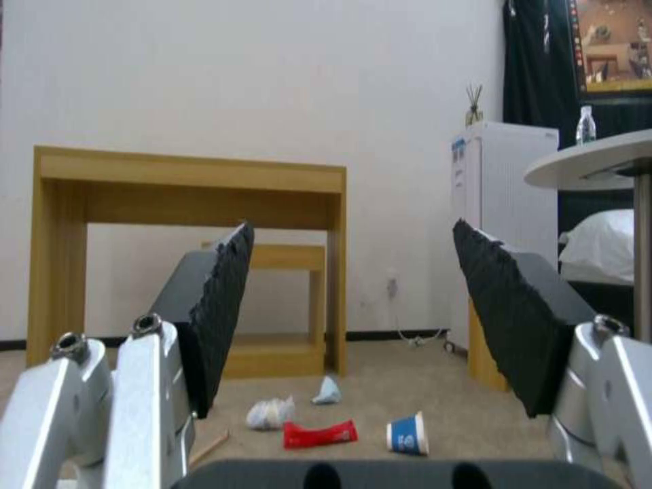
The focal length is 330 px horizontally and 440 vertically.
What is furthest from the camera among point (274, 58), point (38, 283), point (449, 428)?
point (274, 58)

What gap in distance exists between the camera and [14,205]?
1.872 m

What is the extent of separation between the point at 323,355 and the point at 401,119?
1.430 meters

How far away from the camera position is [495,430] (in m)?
1.105

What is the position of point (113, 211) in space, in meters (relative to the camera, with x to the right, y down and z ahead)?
(-1.117, -0.135, 1.706)

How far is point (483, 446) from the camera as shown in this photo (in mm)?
1013

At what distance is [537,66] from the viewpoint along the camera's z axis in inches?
98.94

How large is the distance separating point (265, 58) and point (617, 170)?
1.914 m

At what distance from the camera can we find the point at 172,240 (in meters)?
2.047

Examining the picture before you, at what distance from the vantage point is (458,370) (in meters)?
1.696

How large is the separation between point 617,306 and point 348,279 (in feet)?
5.869

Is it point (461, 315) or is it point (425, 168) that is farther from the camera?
point (425, 168)

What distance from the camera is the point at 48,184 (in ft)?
4.565

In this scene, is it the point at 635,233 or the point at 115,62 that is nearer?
the point at 635,233

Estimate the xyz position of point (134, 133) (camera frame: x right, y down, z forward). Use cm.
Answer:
(-118.3, -52.4, 201.2)

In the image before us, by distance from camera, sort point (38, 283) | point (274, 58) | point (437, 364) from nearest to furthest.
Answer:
point (38, 283) → point (437, 364) → point (274, 58)

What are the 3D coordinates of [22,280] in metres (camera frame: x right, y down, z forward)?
(-1.743, 0.151, 1.865)

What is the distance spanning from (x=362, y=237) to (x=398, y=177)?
0.421 m

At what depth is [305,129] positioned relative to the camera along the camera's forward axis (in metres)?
2.206

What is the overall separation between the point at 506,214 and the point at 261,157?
1500 millimetres

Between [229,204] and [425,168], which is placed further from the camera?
[425,168]

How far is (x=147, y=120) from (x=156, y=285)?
30.55 inches

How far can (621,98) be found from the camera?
0.974 meters
